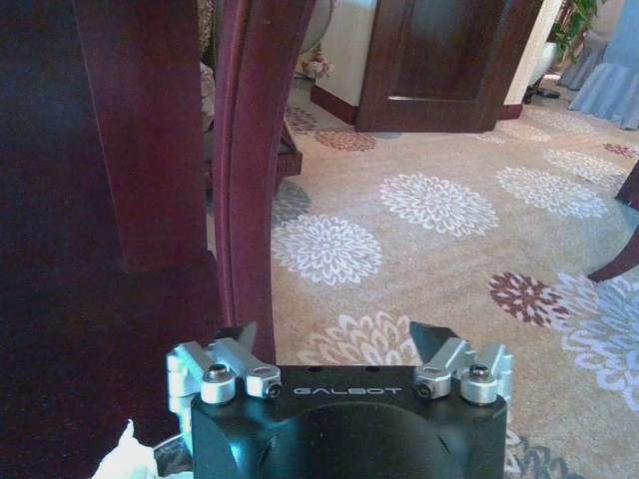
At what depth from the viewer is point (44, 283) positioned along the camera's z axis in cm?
77.5

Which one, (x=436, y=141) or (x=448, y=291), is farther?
(x=436, y=141)

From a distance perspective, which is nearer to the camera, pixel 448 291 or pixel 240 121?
pixel 240 121

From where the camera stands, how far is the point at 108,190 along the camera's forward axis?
0.73 metres

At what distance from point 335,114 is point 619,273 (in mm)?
1501

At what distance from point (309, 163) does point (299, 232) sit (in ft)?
1.66

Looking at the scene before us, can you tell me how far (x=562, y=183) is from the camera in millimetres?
1741

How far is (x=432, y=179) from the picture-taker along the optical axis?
5.304 feet

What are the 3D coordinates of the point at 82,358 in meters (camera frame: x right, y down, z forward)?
(-0.414, 0.209, 0.687)

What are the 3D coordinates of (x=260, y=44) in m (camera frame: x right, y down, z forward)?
(-0.047, -0.169, 0.333)

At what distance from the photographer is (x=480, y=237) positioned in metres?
1.28

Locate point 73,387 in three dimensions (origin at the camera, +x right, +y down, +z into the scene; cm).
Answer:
(-40.3, 24.5, 64.4)

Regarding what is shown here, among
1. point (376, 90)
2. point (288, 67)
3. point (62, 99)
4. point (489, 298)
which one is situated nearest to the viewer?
point (288, 67)

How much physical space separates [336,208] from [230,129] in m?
0.95

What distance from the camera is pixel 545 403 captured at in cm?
78.8

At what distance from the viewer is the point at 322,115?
6.999 feet

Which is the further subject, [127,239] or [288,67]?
[127,239]

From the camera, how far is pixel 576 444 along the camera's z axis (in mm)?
722

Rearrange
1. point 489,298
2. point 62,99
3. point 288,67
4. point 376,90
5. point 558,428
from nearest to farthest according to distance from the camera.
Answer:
point 288,67 < point 62,99 < point 558,428 < point 489,298 < point 376,90

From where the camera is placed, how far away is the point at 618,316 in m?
1.03

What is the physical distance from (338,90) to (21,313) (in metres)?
1.77

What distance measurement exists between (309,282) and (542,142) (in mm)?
1878

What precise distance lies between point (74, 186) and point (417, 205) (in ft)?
3.56
